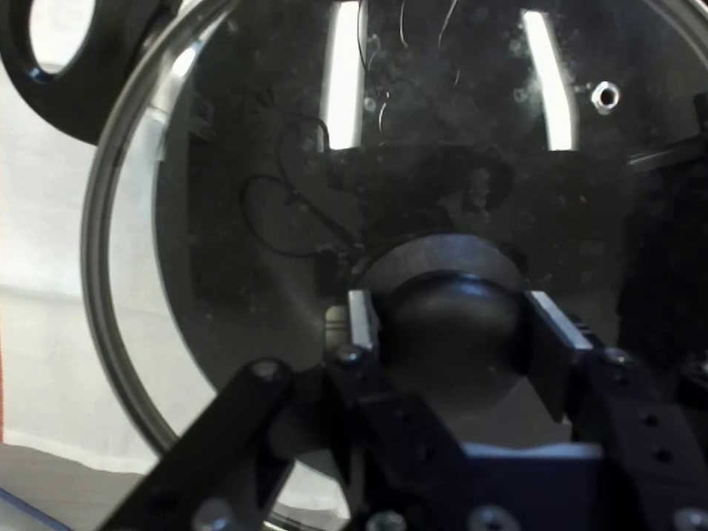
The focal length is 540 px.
Question: Find the black knob. Give the pixel, then the depth in millimeters.
Answer: (450,313), 150 mm

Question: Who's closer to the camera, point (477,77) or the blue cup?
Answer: blue cup not visible

Question: How far is point (310,197) from where the picture was taken?
Answer: about 202 mm

